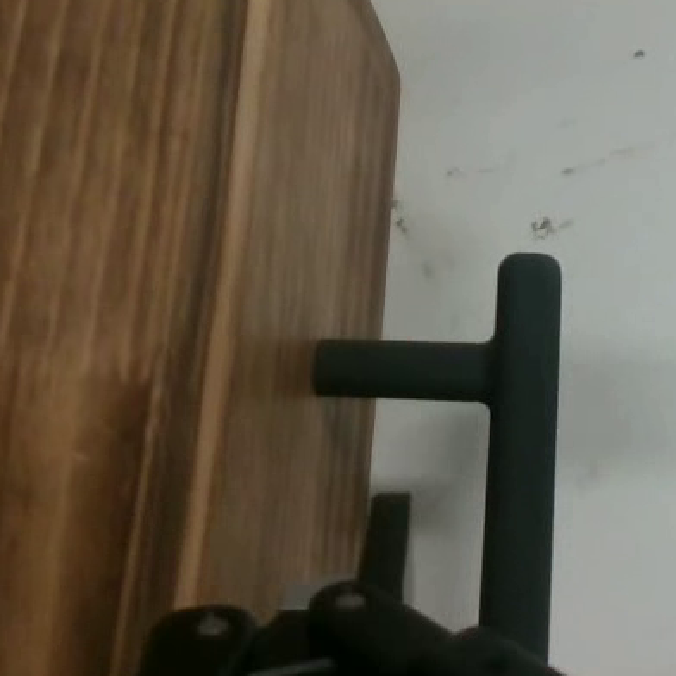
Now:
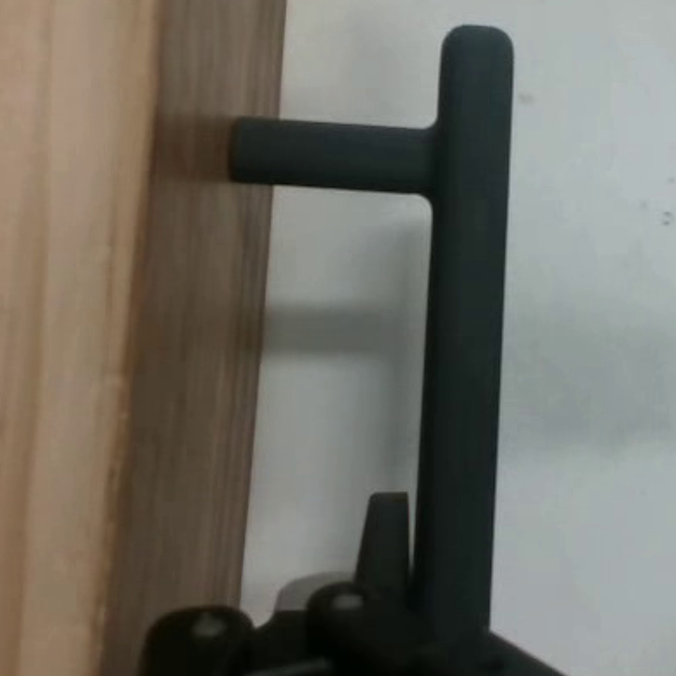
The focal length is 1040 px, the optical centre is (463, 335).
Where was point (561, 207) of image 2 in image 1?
out of view
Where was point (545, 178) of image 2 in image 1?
out of view
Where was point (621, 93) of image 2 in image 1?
out of view
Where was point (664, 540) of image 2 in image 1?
out of view
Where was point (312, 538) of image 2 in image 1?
out of view
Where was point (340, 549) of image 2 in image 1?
out of view
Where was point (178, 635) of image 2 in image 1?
on the gripper
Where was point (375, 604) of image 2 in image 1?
on the gripper
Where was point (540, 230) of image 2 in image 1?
out of view
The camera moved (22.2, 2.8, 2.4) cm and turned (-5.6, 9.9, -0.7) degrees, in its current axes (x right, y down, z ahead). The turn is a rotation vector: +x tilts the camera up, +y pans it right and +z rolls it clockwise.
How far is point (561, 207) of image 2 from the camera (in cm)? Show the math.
Match in image 1: out of view, so can't triangulate
Depth by eye ≈ 28.2 cm
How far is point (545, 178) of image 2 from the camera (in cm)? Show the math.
Match in image 1: out of view, so can't triangulate
Depth by eye ≈ 28.3 cm
